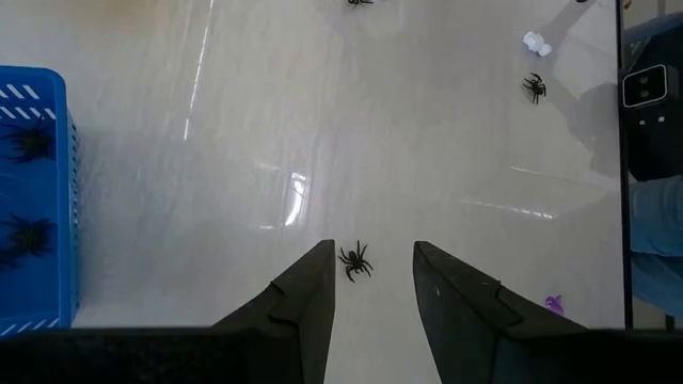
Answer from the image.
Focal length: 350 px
Q1. For the black spider at (x=32, y=140), give the up-or-down offset from the gripper's boresight in the wrist image. Use centimetres.
A1. up 1.3 cm

Q2. Estimate the sideways and vertical offset of the blue basket at (x=38, y=283) from the gripper's line of sight.
1: left 20.4 cm; up 7.1 cm
2: left 20.4 cm; down 7.1 cm
3: right 20.4 cm; up 7.1 cm
4: right 20.4 cm; down 7.1 cm
A2. 2

Q3. Where does the black spider at (x=32, y=140) sit, left or right, with respect to the gripper?
1: right
2: left
A3. 2

